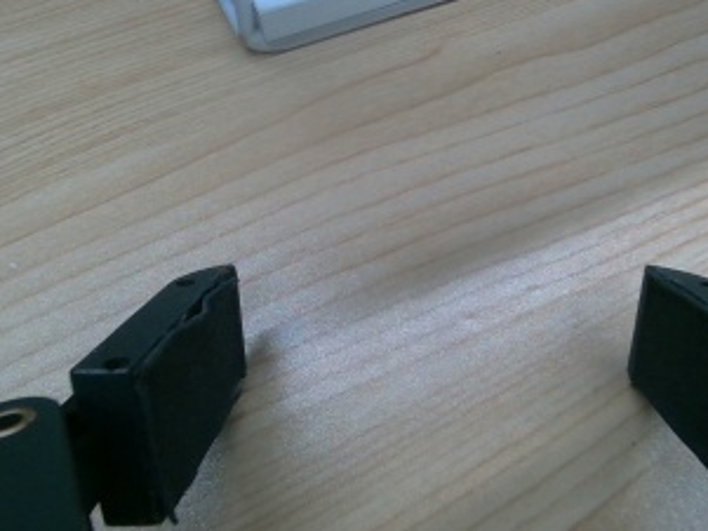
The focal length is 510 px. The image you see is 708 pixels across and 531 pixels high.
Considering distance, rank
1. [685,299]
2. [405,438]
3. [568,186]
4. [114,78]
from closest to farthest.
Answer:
[685,299] → [405,438] → [568,186] → [114,78]

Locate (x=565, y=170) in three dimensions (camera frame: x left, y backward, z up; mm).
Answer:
(-53, -125, 24)

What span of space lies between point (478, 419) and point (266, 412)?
4.2cm

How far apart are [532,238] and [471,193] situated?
18mm

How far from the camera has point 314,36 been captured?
0.15 m

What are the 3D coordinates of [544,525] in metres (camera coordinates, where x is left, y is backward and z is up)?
(-0.034, -0.089, -0.046)

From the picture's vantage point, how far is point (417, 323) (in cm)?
10.9

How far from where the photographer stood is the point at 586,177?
0.406 feet

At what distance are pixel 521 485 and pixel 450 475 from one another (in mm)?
13

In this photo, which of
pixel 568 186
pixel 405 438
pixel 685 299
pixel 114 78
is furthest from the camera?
pixel 114 78

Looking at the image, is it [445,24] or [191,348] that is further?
[445,24]

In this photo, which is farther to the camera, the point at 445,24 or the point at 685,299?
the point at 445,24

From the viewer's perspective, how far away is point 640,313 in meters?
0.08

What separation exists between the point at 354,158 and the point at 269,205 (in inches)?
0.97

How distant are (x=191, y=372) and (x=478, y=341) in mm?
58

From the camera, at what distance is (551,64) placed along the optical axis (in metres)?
0.14

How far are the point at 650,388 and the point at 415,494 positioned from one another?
0.154 feet

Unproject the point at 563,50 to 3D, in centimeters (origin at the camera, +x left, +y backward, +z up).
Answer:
(-6.1, -14.5, 6.3)

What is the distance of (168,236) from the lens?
123 millimetres

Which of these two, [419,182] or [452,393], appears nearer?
[452,393]

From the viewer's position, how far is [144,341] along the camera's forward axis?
68 millimetres

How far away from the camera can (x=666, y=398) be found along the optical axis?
78 mm

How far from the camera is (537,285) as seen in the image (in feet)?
0.36
